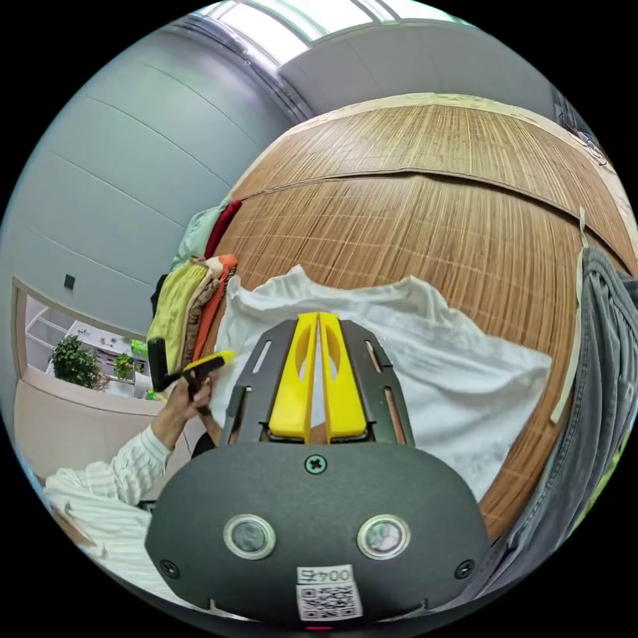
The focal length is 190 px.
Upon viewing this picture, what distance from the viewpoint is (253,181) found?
715 millimetres

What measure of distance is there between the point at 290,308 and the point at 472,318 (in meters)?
0.29

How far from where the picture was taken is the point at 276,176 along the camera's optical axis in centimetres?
59.9

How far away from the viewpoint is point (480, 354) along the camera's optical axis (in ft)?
0.57

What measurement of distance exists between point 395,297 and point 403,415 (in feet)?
0.69

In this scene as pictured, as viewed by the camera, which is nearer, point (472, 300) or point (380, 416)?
point (380, 416)

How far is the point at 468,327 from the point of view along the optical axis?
0.19 meters

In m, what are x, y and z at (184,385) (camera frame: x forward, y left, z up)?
(0.308, 0.281, -0.129)

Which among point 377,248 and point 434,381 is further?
point 377,248

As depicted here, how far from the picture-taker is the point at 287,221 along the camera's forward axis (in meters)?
0.44

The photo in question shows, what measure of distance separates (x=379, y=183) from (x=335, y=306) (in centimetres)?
30.2

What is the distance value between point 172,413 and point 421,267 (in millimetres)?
543

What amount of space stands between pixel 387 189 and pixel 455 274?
237mm

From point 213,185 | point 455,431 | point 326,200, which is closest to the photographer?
point 455,431

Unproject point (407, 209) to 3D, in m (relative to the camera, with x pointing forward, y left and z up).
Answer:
(0.280, -0.157, 0.206)

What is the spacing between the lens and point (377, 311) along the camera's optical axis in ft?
0.85

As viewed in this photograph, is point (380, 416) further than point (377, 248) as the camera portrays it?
No

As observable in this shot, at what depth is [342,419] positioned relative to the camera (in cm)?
6.2

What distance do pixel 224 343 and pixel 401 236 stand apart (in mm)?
426

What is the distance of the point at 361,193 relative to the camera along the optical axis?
346 mm

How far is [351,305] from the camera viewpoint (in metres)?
0.28

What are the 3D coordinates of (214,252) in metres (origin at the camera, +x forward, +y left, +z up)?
(0.665, 0.439, 0.291)

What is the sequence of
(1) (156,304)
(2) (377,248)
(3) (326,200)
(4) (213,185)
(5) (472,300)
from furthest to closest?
(4) (213,185) > (1) (156,304) > (3) (326,200) > (2) (377,248) > (5) (472,300)
